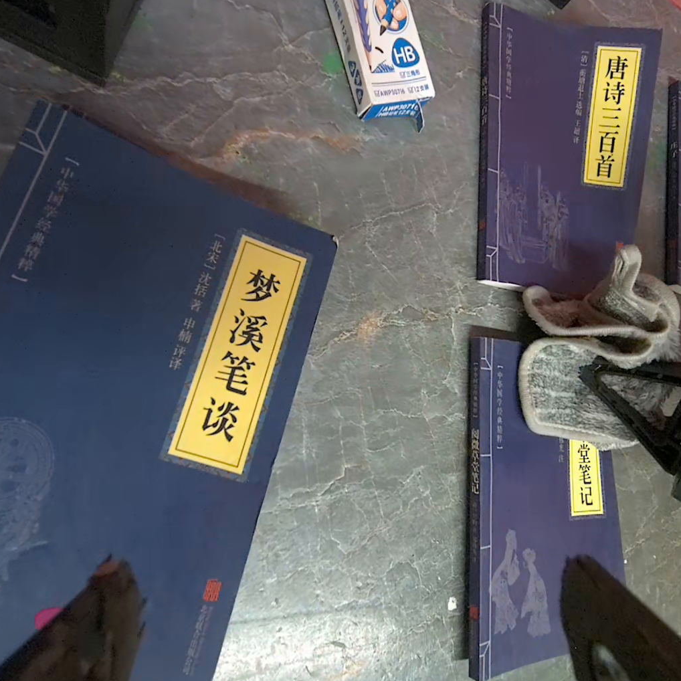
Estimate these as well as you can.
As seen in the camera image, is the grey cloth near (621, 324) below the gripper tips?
No.
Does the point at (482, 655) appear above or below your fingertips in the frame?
In the frame, the point at (482, 655) is below the fingertips.
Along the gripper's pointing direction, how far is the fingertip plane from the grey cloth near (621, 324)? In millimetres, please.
Still 184 millimetres.
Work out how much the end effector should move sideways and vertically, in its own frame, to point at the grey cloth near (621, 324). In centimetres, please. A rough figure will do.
You'd move 17 centimetres to the right and 4 centimetres down.
